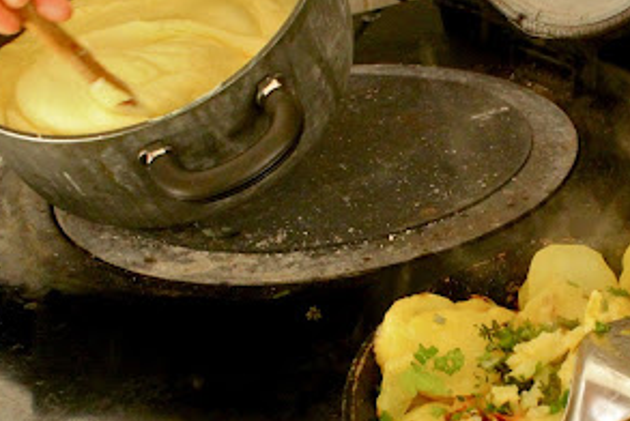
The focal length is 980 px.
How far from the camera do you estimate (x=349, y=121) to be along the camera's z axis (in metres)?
1.34

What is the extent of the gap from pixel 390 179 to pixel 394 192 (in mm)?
33

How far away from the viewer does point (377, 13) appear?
1.75 metres

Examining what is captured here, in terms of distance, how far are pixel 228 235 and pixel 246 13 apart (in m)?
0.27

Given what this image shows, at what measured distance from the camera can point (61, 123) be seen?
106 centimetres

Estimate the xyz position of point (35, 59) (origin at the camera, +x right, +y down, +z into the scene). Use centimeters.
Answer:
(-32, -18, 119)

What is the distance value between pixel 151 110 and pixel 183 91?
4 cm

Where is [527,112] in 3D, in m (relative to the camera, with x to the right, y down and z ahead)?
(0.29, -0.13, 1.30)

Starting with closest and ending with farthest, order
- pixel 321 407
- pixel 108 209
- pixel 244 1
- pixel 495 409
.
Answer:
pixel 495 409, pixel 321 407, pixel 108 209, pixel 244 1

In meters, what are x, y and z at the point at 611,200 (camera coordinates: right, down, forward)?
(0.34, -0.01, 1.10)

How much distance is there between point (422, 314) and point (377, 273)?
0.27 meters

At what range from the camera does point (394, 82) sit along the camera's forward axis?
4.69 feet

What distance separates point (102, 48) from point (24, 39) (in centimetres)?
12

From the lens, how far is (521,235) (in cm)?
106

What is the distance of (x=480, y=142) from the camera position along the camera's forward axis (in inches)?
48.7

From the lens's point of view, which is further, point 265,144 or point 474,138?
point 474,138

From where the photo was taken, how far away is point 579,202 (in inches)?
43.2

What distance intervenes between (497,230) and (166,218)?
0.35 m

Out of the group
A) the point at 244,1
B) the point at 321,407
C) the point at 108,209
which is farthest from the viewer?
the point at 244,1

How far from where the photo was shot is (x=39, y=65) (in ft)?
3.77

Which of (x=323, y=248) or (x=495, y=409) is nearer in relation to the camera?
(x=495, y=409)

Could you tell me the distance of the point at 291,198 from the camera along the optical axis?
1196 mm

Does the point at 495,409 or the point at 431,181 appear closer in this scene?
the point at 495,409
